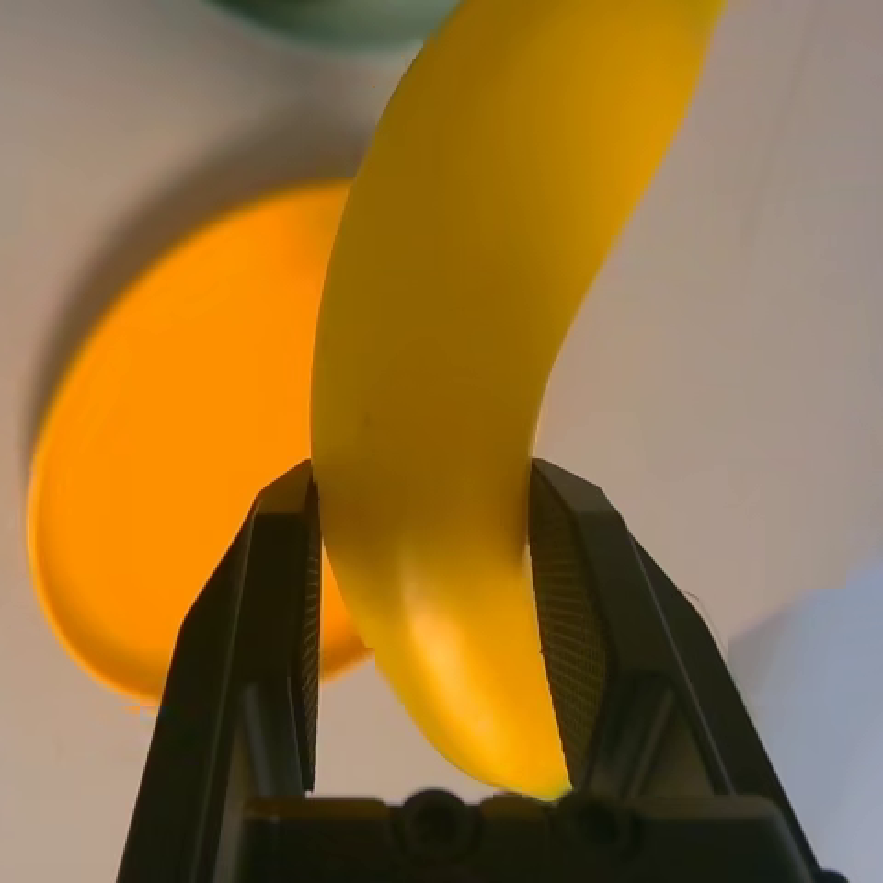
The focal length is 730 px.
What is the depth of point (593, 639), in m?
0.090
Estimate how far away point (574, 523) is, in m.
0.104
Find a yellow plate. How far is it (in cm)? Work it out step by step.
Pixel: (183, 444)
Endpoints: (55, 629), (329, 184)
Apparent span = sqrt((329 - 55)**2 + (629 - 184)**2) = 523 px
True span ~ 15.8 cm
Depth = focal length * true span / apparent span = 730 * 15.8 / 523 = 22.1 cm
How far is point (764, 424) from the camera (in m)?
0.435
